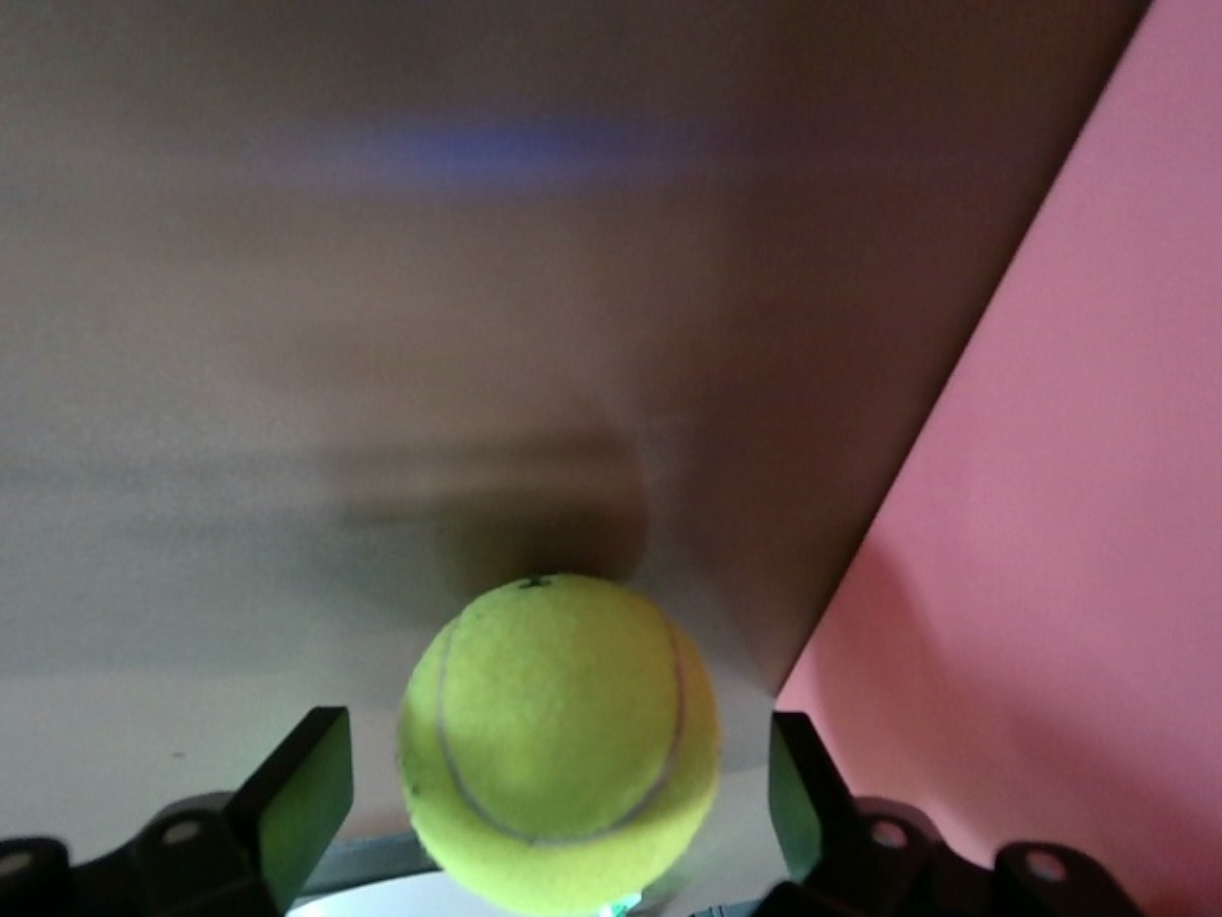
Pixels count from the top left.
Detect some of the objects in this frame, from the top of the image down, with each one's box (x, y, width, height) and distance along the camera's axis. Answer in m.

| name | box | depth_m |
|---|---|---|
| pink board | [779, 0, 443, 917] | 0.118 |
| yellow tennis ball | [399, 575, 321, 340] | 0.122 |

